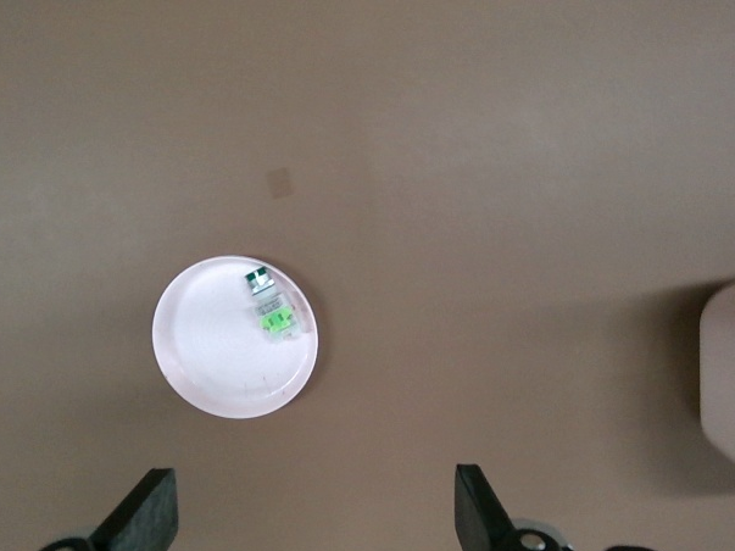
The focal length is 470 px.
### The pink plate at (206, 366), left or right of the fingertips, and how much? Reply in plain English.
Measured left/right from the fingertips, the pink plate at (206, 366) sits 15.4 centimeters to the left.

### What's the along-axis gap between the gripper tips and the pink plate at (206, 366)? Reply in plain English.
The approach-axis offset between the TCP and the pink plate at (206, 366) is 37.7 centimeters.

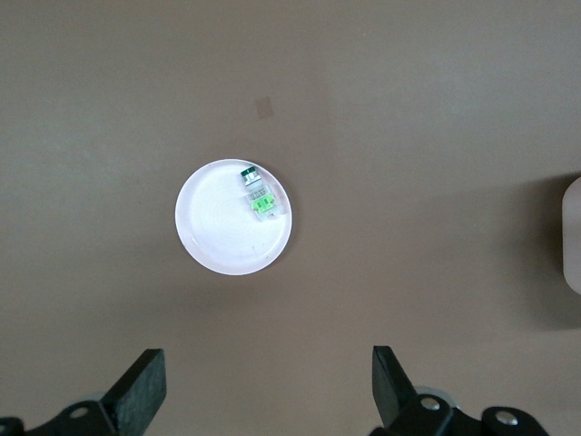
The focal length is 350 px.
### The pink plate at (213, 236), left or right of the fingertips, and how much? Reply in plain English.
Measured left/right from the fingertips, the pink plate at (213, 236) sits 12.0 centimeters to the left.

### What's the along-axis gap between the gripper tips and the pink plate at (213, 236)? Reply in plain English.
The approach-axis offset between the TCP and the pink plate at (213, 236) is 41.1 centimeters.

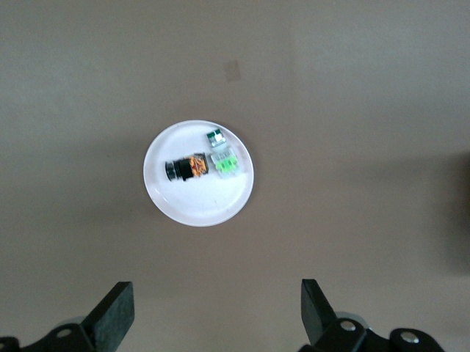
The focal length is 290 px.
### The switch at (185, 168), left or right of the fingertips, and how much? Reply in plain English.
Measured left/right from the fingertips, the switch at (185, 168) sits 7.4 centimeters to the left.

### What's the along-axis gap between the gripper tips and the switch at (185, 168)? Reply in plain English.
The approach-axis offset between the TCP and the switch at (185, 168) is 30.4 centimeters.

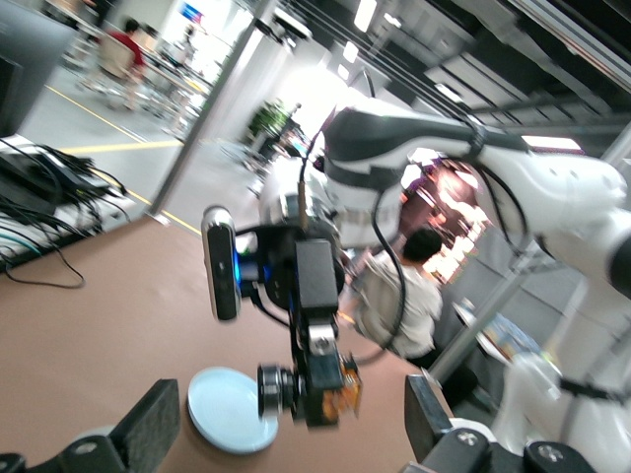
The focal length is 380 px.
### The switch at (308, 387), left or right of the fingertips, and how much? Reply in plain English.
Measured left/right from the fingertips, the switch at (308, 387) sits 0.1 centimeters to the right.

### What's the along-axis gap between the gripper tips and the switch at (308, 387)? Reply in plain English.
The approach-axis offset between the TCP and the switch at (308, 387) is 15.5 centimeters.

